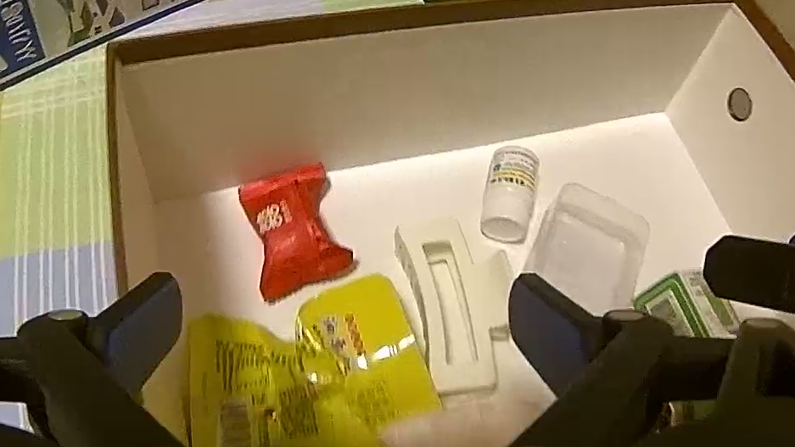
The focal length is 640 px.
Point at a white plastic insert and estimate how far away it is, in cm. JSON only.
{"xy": [448, 300], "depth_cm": 28.8}
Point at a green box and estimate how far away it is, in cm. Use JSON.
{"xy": [685, 300], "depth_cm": 26.8}
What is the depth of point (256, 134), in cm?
31.0
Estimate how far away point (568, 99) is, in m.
0.359
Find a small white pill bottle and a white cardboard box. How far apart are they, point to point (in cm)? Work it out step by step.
Small white pill bottle: at (509, 192), depth ≈ 32.8 cm
White cardboard box: at (715, 54), depth ≈ 34.9 cm
Offset across the image ≈ 16.7 cm
Depth offset = 34.9 - 32.8 = 2.1 cm
Straight-line distance = √(offset across the image² + depth offset²) = √(16.7² + 2.1²) = 16.8 cm
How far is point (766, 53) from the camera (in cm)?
30.8
